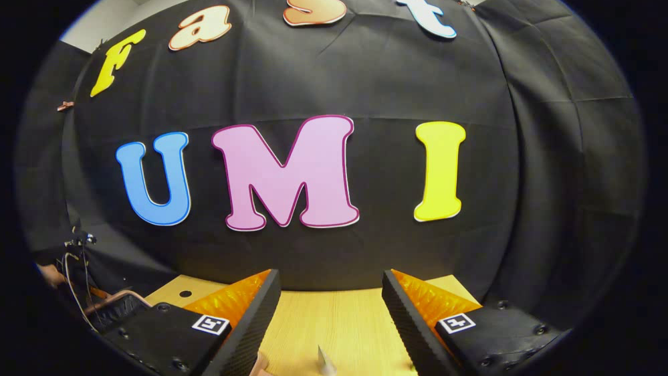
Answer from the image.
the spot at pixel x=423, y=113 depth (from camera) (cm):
50.2
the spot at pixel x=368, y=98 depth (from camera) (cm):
48.6
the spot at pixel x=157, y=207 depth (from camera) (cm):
48.9
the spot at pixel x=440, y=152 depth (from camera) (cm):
52.5
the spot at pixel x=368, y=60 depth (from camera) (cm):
46.6
